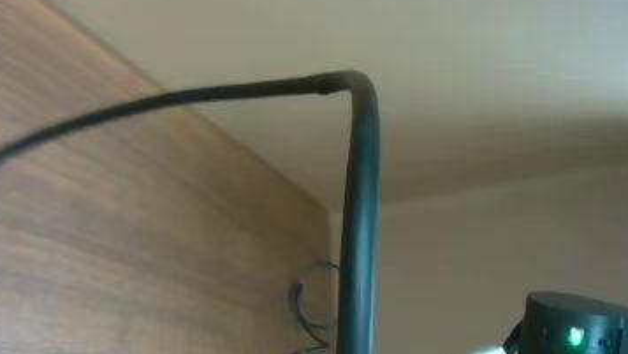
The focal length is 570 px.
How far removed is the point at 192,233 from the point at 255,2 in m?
0.292

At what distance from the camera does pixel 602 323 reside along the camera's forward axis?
0.948 ft

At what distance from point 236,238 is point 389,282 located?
0.378 m

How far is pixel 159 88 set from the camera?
28.40 inches

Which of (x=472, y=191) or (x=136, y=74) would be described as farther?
(x=472, y=191)

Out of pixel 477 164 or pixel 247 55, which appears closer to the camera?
pixel 247 55

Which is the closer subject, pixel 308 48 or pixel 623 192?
pixel 308 48

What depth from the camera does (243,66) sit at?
70.1cm

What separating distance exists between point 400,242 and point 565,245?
0.303 meters

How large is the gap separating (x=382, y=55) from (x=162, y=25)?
0.831ft

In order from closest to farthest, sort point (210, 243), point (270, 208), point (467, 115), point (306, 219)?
point (210, 243) < point (467, 115) < point (270, 208) < point (306, 219)

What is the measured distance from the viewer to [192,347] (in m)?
0.676

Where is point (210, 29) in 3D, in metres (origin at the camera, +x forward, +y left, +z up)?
(0.637, 0.111, 0.159)

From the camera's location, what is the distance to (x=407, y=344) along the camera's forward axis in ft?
3.344

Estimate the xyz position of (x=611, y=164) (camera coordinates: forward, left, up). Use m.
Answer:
(0.981, -0.530, 0.022)

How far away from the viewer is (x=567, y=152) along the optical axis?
96.2 cm

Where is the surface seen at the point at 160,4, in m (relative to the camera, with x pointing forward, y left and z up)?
(0.596, 0.153, 0.173)

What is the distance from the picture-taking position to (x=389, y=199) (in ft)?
3.655

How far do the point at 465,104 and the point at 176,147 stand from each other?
15.80 inches

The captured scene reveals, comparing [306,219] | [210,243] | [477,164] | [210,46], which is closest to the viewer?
[210,46]

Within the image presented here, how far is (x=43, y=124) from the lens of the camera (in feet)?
1.794

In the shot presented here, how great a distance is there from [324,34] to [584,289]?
630 mm

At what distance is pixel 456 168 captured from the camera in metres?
1.001
